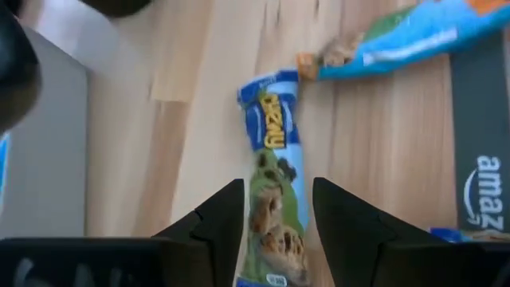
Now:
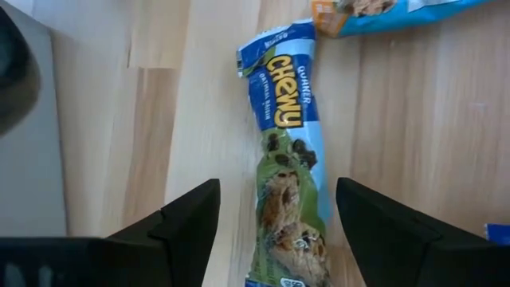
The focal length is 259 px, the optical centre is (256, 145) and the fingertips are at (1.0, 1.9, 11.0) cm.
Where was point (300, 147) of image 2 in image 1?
[284, 164]
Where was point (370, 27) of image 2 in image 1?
[338, 75]
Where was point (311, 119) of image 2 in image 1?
[293, 142]
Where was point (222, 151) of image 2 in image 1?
[223, 169]
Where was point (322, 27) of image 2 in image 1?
[303, 73]
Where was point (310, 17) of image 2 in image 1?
[294, 66]
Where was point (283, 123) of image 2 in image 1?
[270, 144]
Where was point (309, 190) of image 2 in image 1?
[290, 198]
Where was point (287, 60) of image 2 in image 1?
[275, 97]
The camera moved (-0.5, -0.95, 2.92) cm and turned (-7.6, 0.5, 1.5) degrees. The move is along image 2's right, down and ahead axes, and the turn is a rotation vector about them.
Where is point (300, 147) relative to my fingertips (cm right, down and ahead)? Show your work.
Match in image 1: (284, 164)
Lens distortion: small
With the camera's turn undone = (284, 164) rotated by (7.6, -0.5, -1.5) degrees = (282, 129)
Shift in x = 282 - 300 = -18 px
Pixels from centre = 282 - 256 = 26 px
Depth = (focal length * move right - pixels from centre * move ahead) / shift = (259 * (-0.5) - 26 * 2.92) / (-18) = (-129.5 - 75.92) / (-18) = -205.42 / (-18) = 11.4 cm
Right of the camera = (x - centre x) * depth / focal length = (300 - 256) * 11.4 / 259 = 1.9 cm
Down from the camera = (y - centre y) * depth / focal length = (147 - 145) * 11.4 / 259 = 0.1 cm
From the fingertips = (right, down, depth) - fingertips = (1.9, 0.1, 11.4) - (1.0, 1.9, 11.0) = (0.9, -1.8, 0.4) cm
Is that point where the fingertips would close? maybe
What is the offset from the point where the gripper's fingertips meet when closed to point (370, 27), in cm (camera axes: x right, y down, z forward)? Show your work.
Match in image 1: (338, 75)
Lens distortion: small
With the camera's turn undone = (338, 75) rotated by (7.6, -0.5, -1.5) degrees = (337, 35)
Shift in x = 337 - 370 = -33 px
Pixels from centre = 337 - 256 = 81 px
Depth = (focal length * move right - pixels from centre * move ahead) / shift = (259 * (-0.5) - 81 * 2.92) / (-33) = (-129.5 - 236.52) / (-33) = -366.02 / (-33) = 11.1 cm
Right of the camera = (x - centre x) * depth / focal length = (370 - 256) * 11.1 / 259 = 4.9 cm
Down from the camera = (y - centre y) * depth / focal length = (27 - 145) * 11.1 / 259 = -5.1 cm
From the fingertips = (right, down, depth) - fingertips = (4.9, -5.1, 11.1) - (1.0, 1.9, 11.0) = (3.9, -7.0, 0.1) cm
Is that point where the fingertips would close? no
